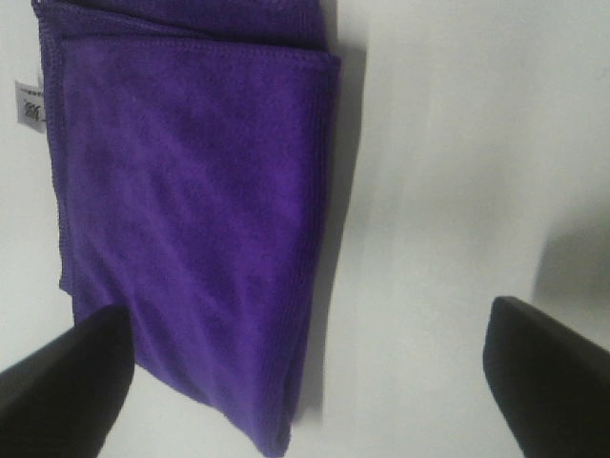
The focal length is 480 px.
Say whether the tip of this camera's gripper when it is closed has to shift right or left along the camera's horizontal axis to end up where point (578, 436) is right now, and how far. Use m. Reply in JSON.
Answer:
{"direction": "right", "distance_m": 0.048}

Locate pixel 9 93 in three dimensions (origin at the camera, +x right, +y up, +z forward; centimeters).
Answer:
(-17.7, 7.1, 28.8)

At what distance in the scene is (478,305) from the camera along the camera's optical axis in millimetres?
155

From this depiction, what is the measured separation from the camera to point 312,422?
214mm

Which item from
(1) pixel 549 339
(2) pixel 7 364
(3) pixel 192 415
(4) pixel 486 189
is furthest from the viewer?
(2) pixel 7 364

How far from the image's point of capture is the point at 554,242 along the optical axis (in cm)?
13.7

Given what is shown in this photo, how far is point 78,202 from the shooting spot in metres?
0.258

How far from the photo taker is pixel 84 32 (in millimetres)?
220

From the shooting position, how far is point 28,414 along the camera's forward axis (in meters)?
0.078

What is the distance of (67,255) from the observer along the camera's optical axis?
0.288 meters

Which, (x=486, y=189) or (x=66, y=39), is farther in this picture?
(x=66, y=39)

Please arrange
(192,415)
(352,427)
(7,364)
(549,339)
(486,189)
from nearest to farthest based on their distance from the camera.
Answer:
(549,339)
(486,189)
(352,427)
(192,415)
(7,364)

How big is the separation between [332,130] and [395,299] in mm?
64

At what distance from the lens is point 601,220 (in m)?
0.128

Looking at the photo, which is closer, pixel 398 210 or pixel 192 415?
pixel 398 210

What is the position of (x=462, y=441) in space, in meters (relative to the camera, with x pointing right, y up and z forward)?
(0.056, -0.081, 0.171)

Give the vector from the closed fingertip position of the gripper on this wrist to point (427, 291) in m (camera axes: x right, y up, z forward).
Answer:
(0.042, 0.004, 0.043)

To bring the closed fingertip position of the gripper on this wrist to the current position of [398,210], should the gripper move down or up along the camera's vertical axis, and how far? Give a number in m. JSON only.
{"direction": "up", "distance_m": 0.032}

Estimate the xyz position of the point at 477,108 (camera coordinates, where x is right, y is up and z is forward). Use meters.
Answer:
(0.049, 0.030, 0.137)

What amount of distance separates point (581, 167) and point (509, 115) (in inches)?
0.90

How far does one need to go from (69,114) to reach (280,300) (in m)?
0.150

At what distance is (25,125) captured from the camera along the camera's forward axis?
288mm

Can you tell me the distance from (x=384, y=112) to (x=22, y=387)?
120 millimetres

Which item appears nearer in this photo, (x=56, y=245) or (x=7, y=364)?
(x=56, y=245)

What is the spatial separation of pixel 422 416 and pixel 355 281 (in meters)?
0.056

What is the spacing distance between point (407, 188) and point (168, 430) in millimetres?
221

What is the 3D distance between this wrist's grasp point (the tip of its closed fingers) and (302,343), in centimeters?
8.1
